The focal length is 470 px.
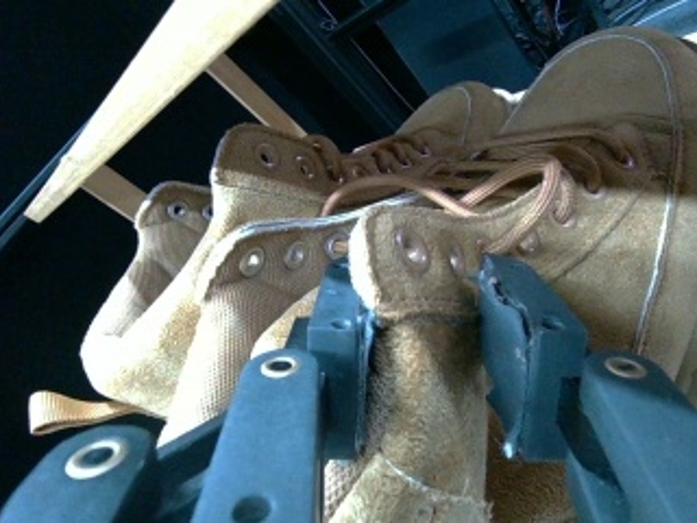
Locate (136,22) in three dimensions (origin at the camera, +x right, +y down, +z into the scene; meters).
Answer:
(-0.499, -0.564, 1.149)

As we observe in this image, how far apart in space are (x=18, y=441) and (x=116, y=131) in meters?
1.258

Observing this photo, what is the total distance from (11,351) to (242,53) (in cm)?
95.5

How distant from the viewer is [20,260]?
1.056 m

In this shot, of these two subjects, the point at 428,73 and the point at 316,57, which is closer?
the point at 316,57

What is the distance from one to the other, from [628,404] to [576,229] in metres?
0.083

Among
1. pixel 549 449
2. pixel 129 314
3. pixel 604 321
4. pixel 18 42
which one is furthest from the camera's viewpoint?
pixel 18 42

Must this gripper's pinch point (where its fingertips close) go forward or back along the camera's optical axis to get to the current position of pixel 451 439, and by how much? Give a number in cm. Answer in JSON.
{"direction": "back", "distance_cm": 2.7}

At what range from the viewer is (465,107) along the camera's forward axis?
0.278 m

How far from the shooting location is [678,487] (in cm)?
5.0

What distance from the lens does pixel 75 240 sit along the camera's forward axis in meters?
1.095

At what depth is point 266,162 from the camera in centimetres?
16.9

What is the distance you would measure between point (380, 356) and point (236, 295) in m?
0.047

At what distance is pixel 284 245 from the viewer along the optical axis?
13.0 centimetres

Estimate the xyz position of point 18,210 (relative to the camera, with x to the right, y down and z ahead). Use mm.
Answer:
(-712, -111, 1070)

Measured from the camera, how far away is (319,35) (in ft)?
4.513

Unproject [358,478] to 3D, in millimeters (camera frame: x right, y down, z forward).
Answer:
(2, 37, 81)

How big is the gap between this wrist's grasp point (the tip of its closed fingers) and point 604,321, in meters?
0.057

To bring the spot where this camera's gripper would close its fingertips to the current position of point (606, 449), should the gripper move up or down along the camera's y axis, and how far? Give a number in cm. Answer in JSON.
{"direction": "down", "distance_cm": 1.8}

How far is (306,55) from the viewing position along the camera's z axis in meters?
1.440

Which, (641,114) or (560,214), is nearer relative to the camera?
(560,214)

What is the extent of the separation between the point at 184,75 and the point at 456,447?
0.088 metres

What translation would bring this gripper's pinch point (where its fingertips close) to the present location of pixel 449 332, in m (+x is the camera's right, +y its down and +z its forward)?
(0.003, 0.006, -0.018)

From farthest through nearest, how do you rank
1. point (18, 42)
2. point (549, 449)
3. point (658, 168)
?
point (18, 42) > point (658, 168) > point (549, 449)

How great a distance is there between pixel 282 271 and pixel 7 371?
120.8 cm

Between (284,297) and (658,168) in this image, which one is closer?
(284,297)

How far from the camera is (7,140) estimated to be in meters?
1.058
